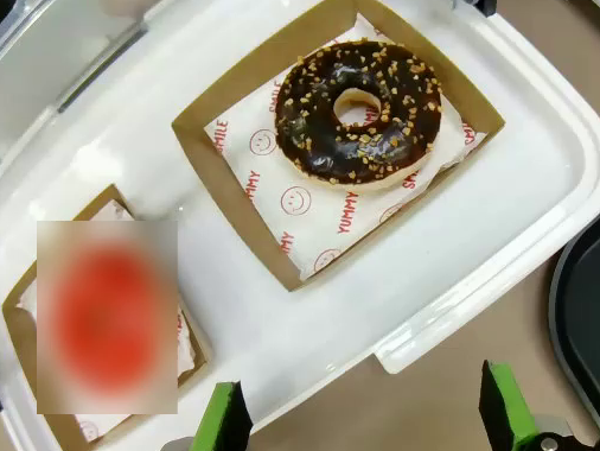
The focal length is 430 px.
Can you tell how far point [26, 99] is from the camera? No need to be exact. ~28 cm
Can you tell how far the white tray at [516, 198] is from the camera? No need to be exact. ~22 cm
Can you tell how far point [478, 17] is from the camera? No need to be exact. ~23 cm
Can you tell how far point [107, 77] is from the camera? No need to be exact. ~30 cm
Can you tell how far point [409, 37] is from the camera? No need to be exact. ~23 cm
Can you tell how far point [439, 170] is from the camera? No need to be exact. ~22 cm
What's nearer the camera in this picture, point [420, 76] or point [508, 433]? point [508, 433]
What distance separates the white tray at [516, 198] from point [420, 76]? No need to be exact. ~9 cm
